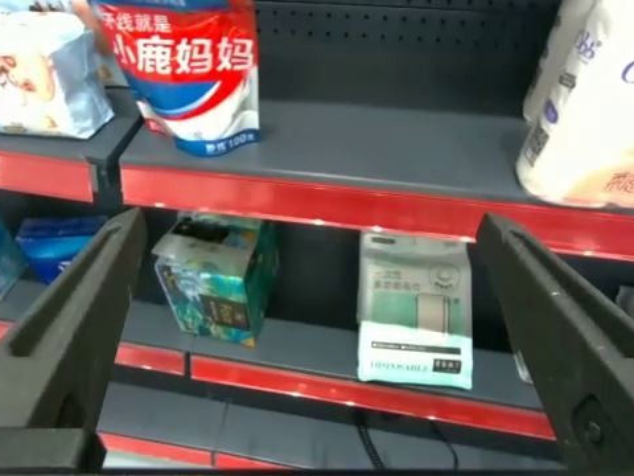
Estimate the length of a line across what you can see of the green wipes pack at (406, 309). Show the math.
True size ~ 17.1 cm
Edges: (358, 308), (470, 312)
Size in pixels = sqrt((470 - 358)**2 + (312 - 308)**2) = 112 px
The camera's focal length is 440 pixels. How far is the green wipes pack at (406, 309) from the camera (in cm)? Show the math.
Depth = focal length * true size / size in pixels = 440 * 17.1 / 112 = 67.2 cm
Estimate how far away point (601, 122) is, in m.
0.320
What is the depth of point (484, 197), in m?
0.390
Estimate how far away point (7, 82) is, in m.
0.399
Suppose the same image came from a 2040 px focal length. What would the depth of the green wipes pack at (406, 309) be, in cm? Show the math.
Depth = focal length * true size / size in pixels = 2040 * 17.1 / 112 = 311.5 cm
